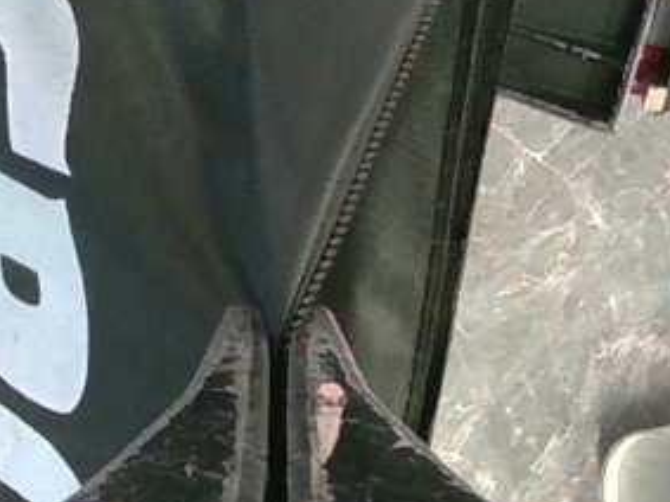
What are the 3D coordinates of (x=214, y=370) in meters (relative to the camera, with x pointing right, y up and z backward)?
(-0.014, -0.013, -0.114)

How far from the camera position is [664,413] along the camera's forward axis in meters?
0.492

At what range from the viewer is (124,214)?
15.5cm

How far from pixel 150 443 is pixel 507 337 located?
1.181 ft

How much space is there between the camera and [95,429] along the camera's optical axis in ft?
0.572

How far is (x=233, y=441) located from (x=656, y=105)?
30.3cm

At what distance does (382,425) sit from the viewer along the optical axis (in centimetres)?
9.8

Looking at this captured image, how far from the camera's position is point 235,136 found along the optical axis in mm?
133

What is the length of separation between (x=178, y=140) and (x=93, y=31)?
0.022 m

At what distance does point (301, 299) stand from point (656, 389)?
1.314 ft

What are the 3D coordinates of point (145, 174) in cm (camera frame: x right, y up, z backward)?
(-2.8, 1.1, -14.9)

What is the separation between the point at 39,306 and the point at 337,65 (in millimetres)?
82

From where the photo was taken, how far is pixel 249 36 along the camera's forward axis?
12.8 centimetres

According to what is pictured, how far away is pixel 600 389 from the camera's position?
471mm

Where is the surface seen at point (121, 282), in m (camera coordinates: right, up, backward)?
(-0.034, -0.005, -0.160)

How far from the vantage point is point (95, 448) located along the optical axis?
17.6cm

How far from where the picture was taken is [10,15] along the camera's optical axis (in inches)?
6.18

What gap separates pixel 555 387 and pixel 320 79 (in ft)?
1.170
